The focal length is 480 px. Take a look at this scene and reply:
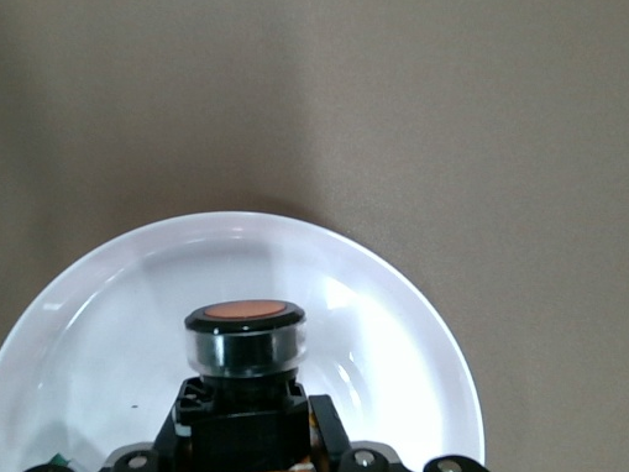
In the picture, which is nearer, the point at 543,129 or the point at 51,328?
the point at 51,328

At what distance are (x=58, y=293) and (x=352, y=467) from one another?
0.389 feet

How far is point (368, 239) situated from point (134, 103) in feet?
0.340

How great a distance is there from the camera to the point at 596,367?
0.199 meters

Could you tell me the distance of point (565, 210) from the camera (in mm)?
194

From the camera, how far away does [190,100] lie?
0.179m

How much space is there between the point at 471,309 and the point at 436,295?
0.050 feet

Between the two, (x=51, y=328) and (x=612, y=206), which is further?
(x=612, y=206)

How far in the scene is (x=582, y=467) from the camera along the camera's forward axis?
7.90 inches

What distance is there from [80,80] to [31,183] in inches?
1.70

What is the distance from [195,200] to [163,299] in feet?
0.129

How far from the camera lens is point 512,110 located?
190 mm

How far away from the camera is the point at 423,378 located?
18.6cm

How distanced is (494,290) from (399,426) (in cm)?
6.5

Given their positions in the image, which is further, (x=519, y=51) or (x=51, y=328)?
(x=519, y=51)

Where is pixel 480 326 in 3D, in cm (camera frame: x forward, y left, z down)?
(19.4, -6.6, 3.6)

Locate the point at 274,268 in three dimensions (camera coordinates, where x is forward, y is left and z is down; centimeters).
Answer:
(17.9, 1.5, 1.2)

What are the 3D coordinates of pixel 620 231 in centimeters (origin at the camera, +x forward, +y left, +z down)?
(19.7, -12.2, -0.2)

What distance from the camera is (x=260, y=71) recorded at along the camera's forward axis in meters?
0.181

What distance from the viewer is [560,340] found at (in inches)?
7.76

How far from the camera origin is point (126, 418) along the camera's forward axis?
0.587ft
